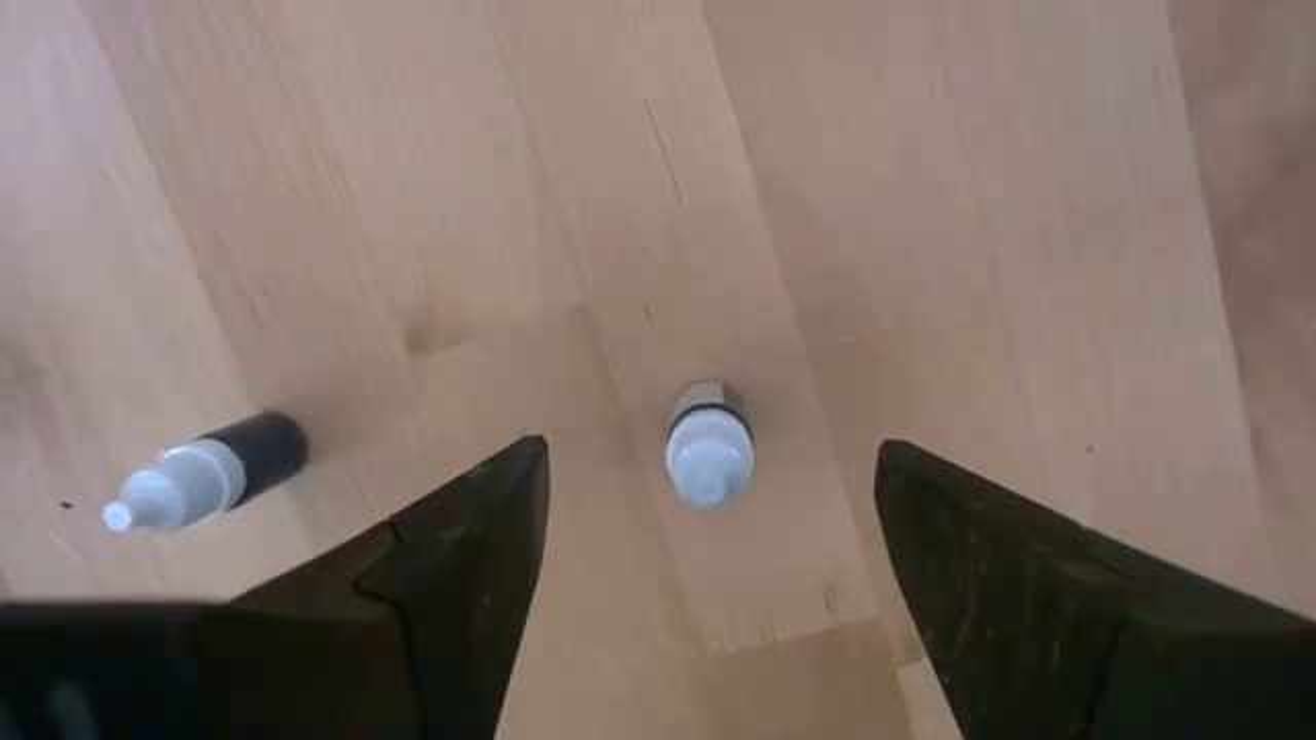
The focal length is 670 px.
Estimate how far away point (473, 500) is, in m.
0.083
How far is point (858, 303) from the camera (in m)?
0.158
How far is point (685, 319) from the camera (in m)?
0.163
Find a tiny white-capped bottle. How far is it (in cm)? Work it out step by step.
Location: (710, 438)
Endpoints: (667, 446), (753, 446)
Size in the image = 753 − 667 = 86 px
Actual size ≈ 1.7 cm
Depth = focal length × actual size ÷ size in the image = 670 × 1.7 ÷ 86 = 13.2 cm
